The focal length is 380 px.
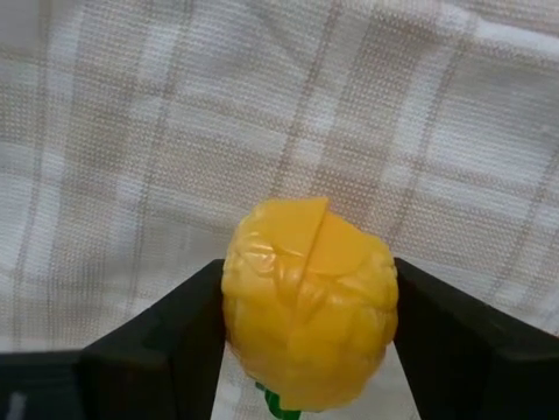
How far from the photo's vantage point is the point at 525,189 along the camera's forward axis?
0.11 metres

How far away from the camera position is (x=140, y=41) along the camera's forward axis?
0.346 ft

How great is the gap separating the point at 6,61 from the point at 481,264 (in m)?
0.15

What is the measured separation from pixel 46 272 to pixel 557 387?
14.4 cm

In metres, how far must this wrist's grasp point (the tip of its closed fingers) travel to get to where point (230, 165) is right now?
0.04

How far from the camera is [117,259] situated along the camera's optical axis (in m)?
0.13

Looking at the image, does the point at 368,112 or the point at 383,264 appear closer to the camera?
the point at 383,264

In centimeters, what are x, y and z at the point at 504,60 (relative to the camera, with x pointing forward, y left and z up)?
(10.5, -6.2, 4.1)

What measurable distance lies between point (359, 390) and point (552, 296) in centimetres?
7.9

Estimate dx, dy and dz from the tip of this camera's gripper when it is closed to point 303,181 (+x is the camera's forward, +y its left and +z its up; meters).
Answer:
(0.007, 0.002, 0.027)

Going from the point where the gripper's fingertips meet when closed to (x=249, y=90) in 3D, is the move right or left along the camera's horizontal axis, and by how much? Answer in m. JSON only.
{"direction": "left", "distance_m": 0.018}

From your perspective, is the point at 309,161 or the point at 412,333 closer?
the point at 412,333

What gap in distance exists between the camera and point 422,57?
107 mm

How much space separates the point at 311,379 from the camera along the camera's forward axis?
0.09 m

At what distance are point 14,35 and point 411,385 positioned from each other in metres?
0.14

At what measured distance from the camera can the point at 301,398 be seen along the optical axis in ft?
0.30

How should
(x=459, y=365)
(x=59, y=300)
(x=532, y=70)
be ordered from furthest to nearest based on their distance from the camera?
(x=59, y=300) → (x=532, y=70) → (x=459, y=365)

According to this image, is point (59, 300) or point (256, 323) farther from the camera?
point (59, 300)

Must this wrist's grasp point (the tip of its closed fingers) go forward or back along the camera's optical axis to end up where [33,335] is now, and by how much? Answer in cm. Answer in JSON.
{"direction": "forward", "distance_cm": 3.3}

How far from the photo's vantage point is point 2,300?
136 mm

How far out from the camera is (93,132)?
11.5cm

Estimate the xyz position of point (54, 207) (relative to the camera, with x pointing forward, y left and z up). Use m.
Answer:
(0.124, 0.075, 0.001)

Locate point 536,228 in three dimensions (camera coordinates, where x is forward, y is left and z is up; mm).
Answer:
(117, -79, -6)

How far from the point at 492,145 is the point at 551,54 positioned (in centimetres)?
2.7

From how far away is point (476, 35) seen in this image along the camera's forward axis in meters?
0.10

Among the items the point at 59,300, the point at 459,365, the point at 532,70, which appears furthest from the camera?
the point at 59,300

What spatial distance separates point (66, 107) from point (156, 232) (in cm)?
4.6
